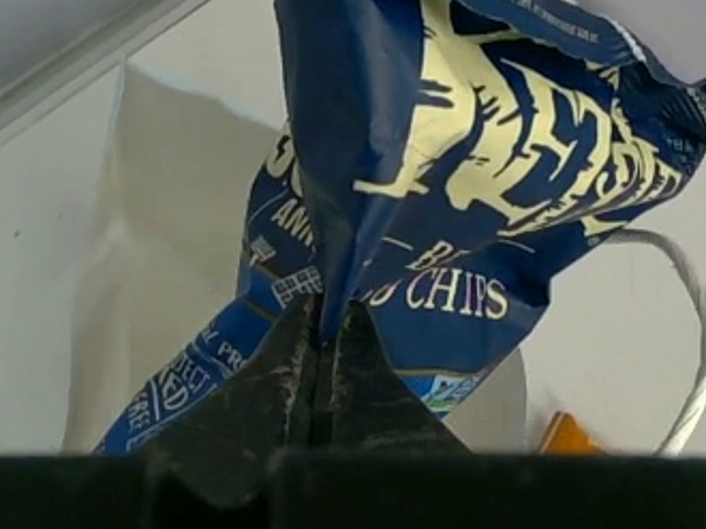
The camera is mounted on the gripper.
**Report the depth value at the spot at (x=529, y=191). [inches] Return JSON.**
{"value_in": 6}

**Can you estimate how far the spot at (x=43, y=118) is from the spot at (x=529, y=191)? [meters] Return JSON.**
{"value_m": 0.43}

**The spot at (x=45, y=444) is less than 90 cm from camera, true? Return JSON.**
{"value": true}

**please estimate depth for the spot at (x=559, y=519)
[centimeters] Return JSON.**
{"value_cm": 3}

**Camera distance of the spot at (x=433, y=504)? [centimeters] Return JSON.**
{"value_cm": 3}

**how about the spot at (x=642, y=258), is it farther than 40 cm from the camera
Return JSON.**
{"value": true}

